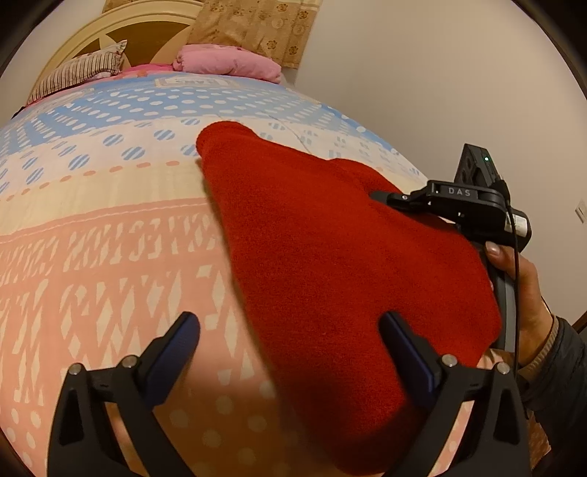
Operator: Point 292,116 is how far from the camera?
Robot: 43.9 cm
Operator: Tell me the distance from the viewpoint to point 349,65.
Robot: 134.8 cm
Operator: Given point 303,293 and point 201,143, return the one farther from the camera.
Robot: point 201,143
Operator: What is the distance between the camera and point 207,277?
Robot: 13.3 cm
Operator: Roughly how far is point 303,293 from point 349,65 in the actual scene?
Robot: 207.1 cm
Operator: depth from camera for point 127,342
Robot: 9.0 cm
